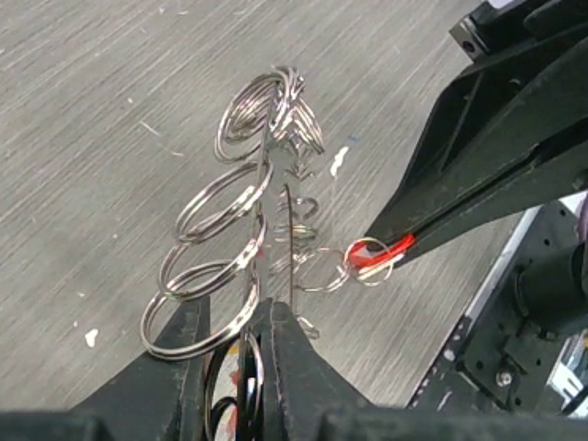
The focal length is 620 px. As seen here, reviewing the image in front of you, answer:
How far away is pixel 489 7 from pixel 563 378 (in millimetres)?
361

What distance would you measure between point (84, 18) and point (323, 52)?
19.6 cm

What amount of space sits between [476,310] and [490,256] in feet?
0.175

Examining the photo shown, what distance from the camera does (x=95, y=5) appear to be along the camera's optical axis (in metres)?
0.451

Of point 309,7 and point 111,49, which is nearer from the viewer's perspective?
point 111,49

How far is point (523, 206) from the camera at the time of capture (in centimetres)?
22.6

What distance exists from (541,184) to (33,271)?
285 mm

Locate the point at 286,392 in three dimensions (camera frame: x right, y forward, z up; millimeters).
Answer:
(-1, 87, -24)

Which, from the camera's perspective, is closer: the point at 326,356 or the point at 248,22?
the point at 326,356

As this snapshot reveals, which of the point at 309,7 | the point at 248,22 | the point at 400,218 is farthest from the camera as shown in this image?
the point at 309,7

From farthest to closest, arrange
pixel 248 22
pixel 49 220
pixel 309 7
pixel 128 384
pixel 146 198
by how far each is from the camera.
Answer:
pixel 309 7, pixel 248 22, pixel 146 198, pixel 49 220, pixel 128 384

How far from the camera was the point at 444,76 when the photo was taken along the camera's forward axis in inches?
22.96

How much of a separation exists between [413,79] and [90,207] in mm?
314

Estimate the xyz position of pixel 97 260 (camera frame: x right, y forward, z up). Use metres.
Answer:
(-0.125, 0.383, -0.025)

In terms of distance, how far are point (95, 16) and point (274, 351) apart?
40.8 centimetres

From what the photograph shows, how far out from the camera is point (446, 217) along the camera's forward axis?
23.3 centimetres

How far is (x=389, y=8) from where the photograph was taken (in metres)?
0.586

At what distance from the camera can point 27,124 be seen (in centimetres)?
39.5

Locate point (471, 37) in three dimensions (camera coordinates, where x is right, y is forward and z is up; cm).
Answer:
(7.0, 25.4, 7.2)

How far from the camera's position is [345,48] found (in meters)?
0.542

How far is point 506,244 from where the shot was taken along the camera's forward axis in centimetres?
53.9

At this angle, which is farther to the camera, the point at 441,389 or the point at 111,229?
the point at 441,389

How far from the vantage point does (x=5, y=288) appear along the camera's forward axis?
0.353m
